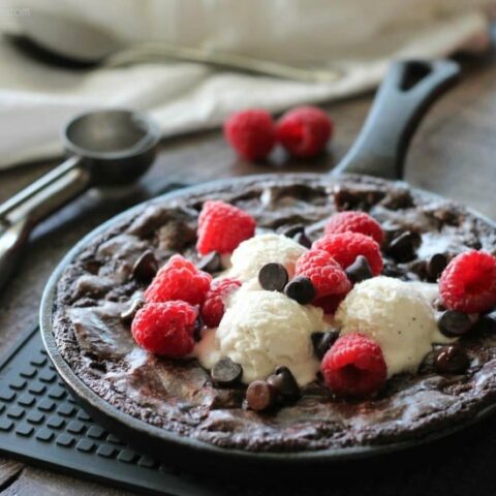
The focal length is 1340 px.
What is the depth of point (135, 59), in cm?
68.1
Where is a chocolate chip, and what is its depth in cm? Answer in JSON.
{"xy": [456, 322], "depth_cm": 43.7}
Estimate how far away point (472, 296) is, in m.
0.441
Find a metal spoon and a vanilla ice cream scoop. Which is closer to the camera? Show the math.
Metal spoon: at (119, 50), depth ≈ 69.7 cm
Vanilla ice cream scoop: at (270, 335), depth ≈ 42.3 cm
Comparison: 42.3 < 69.7
Closer to the camera: vanilla ice cream scoop
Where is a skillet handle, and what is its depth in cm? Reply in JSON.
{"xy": [397, 117], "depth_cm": 56.8}
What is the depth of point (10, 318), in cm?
50.2
